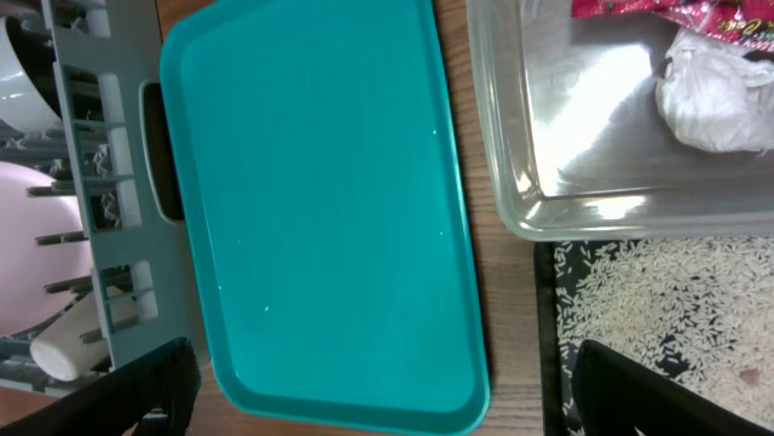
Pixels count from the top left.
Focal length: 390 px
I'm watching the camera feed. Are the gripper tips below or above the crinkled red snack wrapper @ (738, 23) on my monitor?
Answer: below
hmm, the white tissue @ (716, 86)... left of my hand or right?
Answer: right
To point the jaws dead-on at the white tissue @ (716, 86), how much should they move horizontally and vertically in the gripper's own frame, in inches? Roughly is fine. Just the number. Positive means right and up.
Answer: (7, 2)
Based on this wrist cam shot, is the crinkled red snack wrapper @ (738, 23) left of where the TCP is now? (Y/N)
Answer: N
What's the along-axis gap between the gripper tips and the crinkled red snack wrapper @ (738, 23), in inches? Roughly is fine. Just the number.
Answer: 6
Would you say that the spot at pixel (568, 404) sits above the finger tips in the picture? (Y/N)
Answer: N
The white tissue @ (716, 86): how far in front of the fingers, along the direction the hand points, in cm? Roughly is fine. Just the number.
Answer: 14
